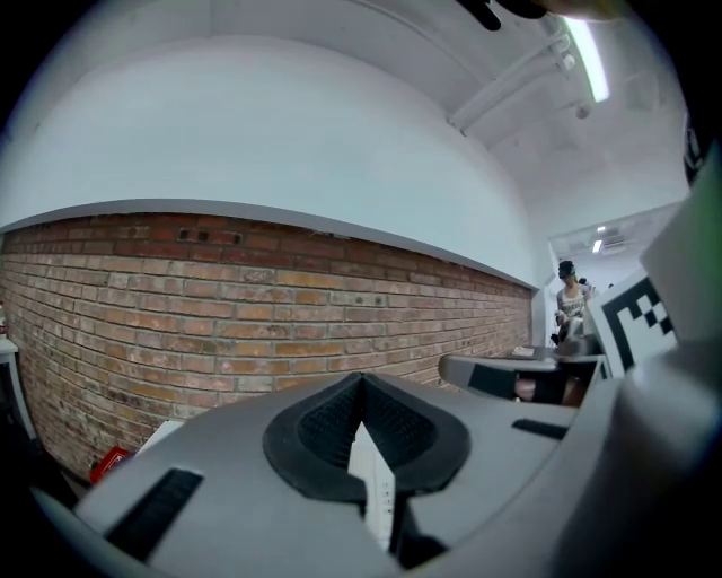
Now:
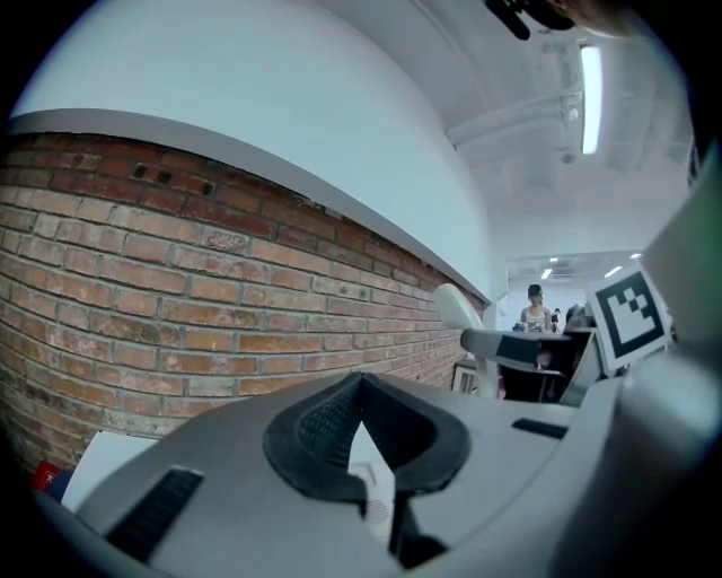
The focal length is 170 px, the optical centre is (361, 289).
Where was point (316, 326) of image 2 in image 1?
[336, 333]
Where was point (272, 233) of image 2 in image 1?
[291, 263]
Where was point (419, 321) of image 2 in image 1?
[446, 320]
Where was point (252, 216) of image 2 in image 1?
[274, 253]
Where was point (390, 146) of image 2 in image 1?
[382, 160]
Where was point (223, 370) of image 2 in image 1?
[264, 371]
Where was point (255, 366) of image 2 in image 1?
[288, 367]
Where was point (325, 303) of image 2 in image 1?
[343, 312]
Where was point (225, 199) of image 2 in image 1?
[251, 244]
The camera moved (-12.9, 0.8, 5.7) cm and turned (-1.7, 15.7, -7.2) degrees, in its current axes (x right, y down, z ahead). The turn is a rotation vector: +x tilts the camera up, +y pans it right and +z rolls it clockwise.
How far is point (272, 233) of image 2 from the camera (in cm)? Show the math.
Same point in image 1: (291, 263)
Lens distortion: too large to triangulate
Estimated depth ≈ 41.6 cm
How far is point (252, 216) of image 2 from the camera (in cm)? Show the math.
Same point in image 1: (274, 253)
Lens distortion: too large to triangulate
Estimated depth ≈ 37.8 cm
